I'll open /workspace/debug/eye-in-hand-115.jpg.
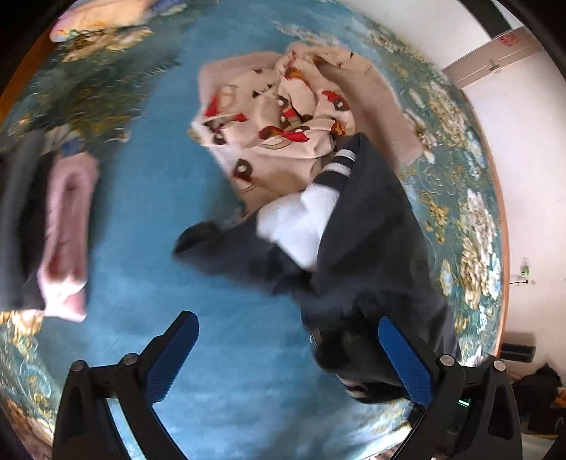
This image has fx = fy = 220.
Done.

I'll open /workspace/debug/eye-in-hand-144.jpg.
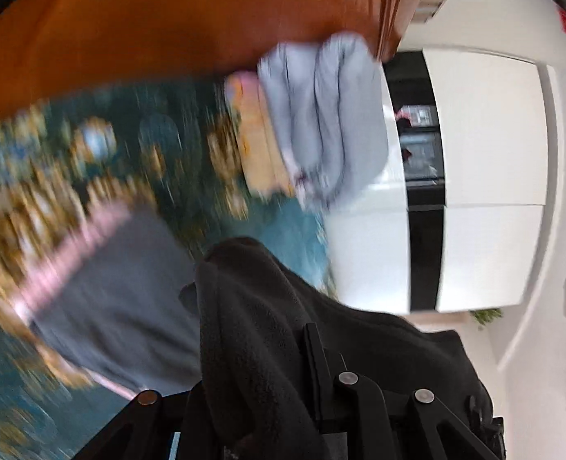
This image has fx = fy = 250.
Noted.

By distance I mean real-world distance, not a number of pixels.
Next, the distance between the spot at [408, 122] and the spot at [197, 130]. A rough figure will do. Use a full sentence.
The direct distance between the spot at [408, 122] and the spot at [197, 130] works out to 1300 mm.

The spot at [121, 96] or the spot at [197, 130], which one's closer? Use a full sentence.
In this photo, of the spot at [197, 130] and the spot at [121, 96], the one closer to the camera is the spot at [121, 96].

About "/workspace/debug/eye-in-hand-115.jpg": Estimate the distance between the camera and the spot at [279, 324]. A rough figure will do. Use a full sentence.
Measured from the camera, the spot at [279, 324] is 279 mm away.

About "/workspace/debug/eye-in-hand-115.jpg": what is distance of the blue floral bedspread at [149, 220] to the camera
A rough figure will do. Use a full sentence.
Measured from the camera, the blue floral bedspread at [149, 220] is 233 mm away.

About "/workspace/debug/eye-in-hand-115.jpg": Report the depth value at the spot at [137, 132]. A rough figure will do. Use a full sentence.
The range from the camera to the spot at [137, 132] is 229 mm.

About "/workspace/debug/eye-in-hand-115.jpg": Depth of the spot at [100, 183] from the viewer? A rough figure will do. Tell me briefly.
The depth of the spot at [100, 183] is 208 mm.

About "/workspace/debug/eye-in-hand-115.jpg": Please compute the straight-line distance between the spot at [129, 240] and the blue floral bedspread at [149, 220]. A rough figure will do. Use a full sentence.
The estimated distance from the blue floral bedspread at [149, 220] to the spot at [129, 240] is 37 mm.

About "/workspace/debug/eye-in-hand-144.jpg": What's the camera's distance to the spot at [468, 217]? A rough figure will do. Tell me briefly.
The depth of the spot at [468, 217] is 1439 mm.

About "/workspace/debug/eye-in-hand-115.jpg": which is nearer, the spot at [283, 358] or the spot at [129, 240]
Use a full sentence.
Of the spot at [129, 240] and the spot at [283, 358], the one nearer the lens is the spot at [129, 240].

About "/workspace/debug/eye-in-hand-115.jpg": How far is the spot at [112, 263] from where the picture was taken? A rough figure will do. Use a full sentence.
Seen from the camera, the spot at [112, 263] lies at a depth of 212 mm.

